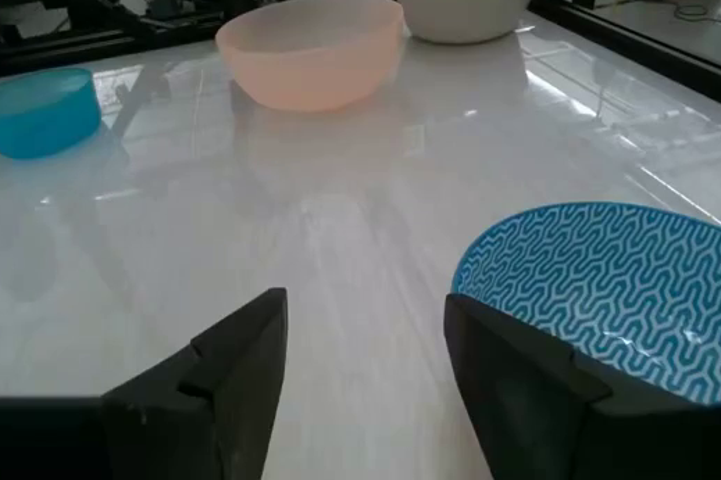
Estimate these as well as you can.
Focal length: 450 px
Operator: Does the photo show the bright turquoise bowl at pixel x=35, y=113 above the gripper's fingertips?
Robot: Yes
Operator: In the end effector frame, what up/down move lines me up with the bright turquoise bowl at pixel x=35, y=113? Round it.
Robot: Up by 2 centimetres
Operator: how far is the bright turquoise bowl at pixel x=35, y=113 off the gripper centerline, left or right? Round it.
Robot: Left by 24 centimetres
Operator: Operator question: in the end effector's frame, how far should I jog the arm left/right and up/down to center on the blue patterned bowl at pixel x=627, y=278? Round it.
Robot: Right by 12 centimetres, down by 3 centimetres
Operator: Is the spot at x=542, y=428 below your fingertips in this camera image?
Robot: Yes
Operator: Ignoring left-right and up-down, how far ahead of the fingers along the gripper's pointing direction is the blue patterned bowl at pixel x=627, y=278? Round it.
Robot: 7 centimetres
